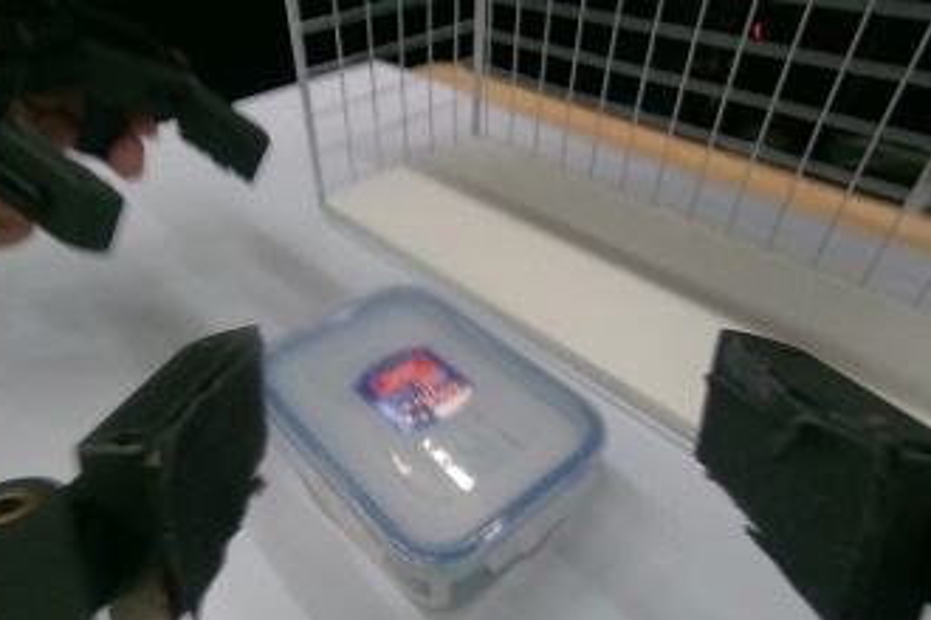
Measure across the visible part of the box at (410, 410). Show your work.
Physical size ≈ 12.4 cm
Edges: (321, 322), (541, 541)
Size in pixels = √((541 - 321)² + (541 - 322)²) = 310 px
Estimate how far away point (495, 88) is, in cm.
56.8
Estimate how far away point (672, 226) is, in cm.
38.0
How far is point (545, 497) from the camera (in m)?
0.195
